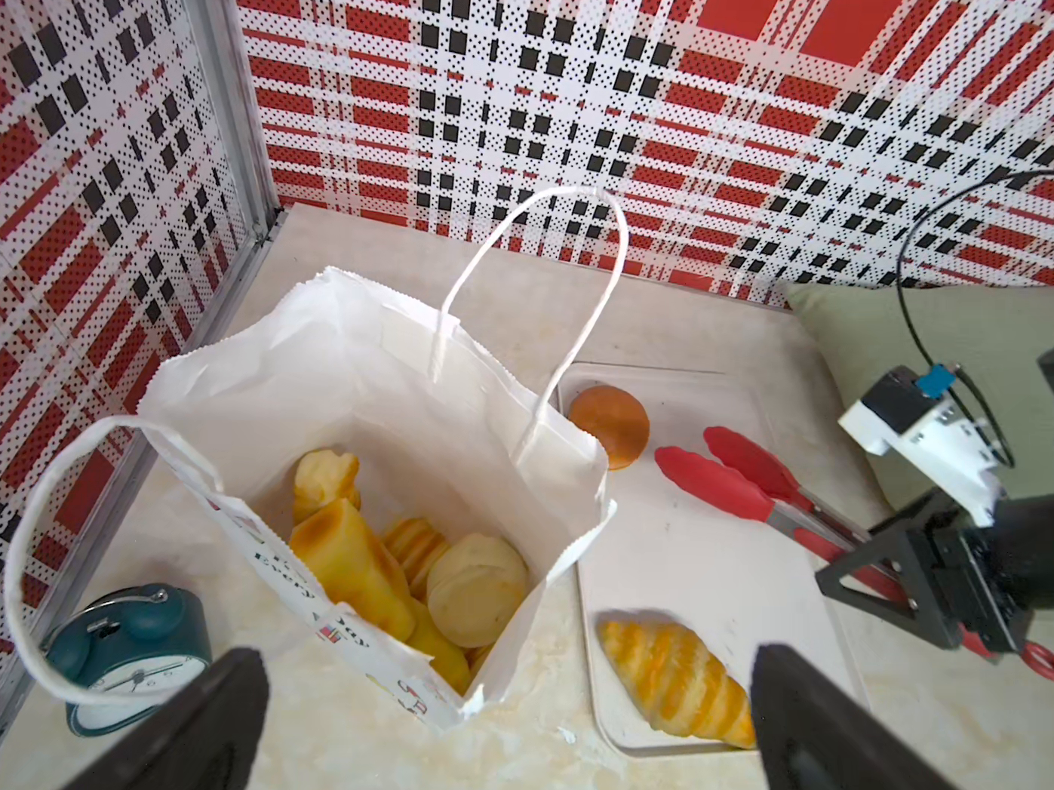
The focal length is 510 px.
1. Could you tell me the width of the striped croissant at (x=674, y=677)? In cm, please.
That'd be about 7.7 cm.
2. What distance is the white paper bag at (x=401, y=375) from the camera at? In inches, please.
13.5 in, roughly.
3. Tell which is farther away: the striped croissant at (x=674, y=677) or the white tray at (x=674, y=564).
The white tray, I'd say.
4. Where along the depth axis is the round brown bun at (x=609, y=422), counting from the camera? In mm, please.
That's 547 mm.
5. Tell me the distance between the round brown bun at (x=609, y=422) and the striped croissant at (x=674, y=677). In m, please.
About 0.229 m apart.
